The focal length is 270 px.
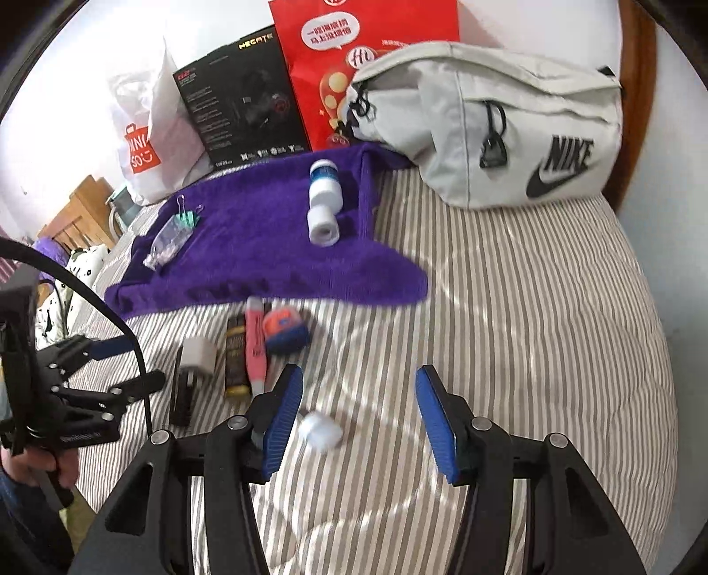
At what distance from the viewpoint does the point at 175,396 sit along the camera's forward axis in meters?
0.19

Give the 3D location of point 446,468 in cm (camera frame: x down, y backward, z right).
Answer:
(5.1, -6.8, 2.6)

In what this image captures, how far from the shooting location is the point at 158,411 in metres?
0.20

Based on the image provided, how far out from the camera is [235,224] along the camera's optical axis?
0.32m

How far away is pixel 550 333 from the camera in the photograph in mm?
185

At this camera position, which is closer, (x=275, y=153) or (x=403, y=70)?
(x=403, y=70)

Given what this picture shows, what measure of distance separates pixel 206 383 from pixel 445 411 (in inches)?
8.21

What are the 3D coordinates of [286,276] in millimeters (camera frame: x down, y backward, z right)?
(-20, -214, -59)

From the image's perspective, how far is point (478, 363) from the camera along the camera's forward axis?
0.18 metres

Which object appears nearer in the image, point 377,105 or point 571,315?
point 571,315

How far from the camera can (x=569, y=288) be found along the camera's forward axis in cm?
20.1

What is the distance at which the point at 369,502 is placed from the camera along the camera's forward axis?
143 mm

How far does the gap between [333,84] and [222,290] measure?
0.29m

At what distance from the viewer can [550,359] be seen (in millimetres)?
173

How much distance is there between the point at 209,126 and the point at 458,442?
1.764 ft

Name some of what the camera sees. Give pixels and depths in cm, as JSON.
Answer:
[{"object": "binder clip", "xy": [188, 217], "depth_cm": 32.8}, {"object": "striped bed", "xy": [531, 310], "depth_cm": 19.9}, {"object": "purple towel", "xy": [266, 248], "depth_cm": 27.9}, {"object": "grey bag", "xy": [487, 120], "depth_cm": 18.1}, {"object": "capped bottle", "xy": [325, 188], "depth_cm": 26.4}, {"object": "roll", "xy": [323, 226], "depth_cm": 24.6}]

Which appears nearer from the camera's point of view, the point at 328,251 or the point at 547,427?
the point at 547,427

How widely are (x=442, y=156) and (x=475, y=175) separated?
0.118 ft
